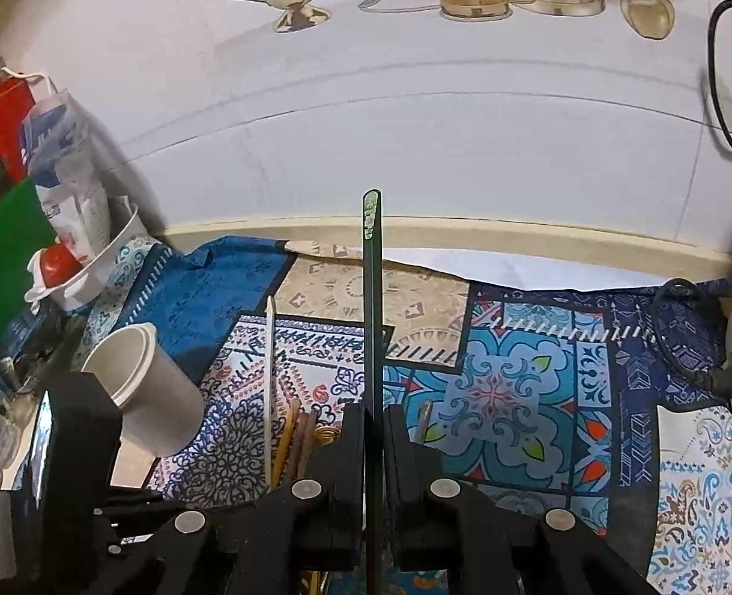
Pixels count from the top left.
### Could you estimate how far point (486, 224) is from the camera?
13.7 inches

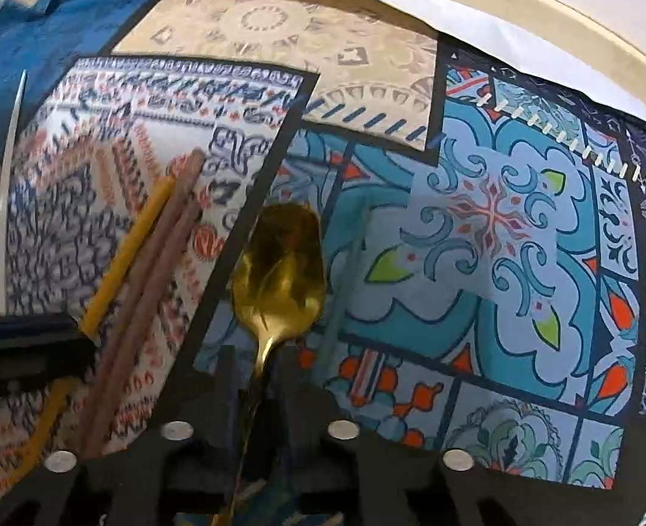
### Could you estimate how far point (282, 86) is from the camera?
6.9 inches

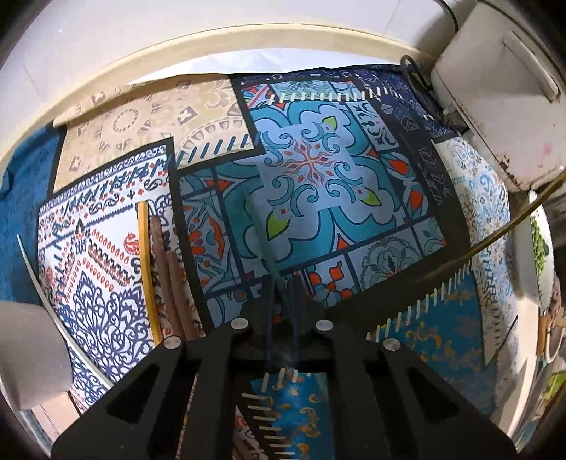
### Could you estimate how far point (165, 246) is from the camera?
5.0 inches

